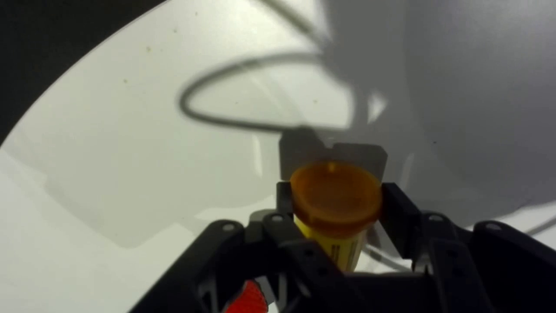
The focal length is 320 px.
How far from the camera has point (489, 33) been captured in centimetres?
14.6

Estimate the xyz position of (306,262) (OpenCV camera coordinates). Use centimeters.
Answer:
(0.8, 3.0, 9.3)

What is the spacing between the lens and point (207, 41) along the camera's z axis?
16.4 centimetres

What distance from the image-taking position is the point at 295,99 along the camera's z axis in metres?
0.17

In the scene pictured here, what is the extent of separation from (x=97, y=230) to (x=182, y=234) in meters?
0.07

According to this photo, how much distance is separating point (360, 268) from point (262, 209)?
86 millimetres

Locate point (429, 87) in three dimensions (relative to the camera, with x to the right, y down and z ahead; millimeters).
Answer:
(76, -36, 161)

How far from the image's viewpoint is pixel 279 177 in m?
0.20

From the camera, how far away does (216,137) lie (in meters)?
0.19

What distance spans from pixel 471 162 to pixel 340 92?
0.08 meters

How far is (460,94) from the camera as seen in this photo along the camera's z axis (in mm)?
161

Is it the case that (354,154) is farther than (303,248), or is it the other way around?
(354,154)

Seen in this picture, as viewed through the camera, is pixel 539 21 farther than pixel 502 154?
No

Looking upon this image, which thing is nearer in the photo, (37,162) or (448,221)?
(448,221)

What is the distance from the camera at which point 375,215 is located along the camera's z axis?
0.15 metres

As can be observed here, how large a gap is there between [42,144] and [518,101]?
282mm

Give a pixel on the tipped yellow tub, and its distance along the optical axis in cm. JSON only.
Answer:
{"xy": [332, 244], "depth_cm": 15.8}

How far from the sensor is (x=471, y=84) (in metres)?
0.16
